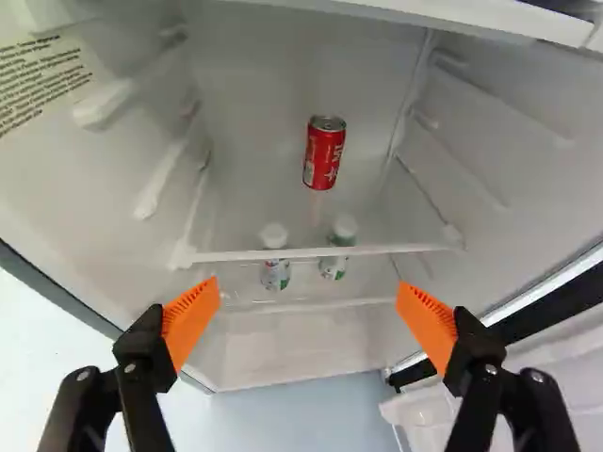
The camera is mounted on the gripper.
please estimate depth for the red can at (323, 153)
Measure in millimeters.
That's 336 mm.
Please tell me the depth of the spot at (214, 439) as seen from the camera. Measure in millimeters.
About 458 mm.
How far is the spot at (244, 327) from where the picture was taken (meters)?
That's 0.569 m.
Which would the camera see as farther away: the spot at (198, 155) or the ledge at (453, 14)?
The spot at (198, 155) is more distant.
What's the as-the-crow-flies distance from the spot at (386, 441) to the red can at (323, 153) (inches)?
~24.2 in
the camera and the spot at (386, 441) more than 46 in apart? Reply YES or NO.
NO
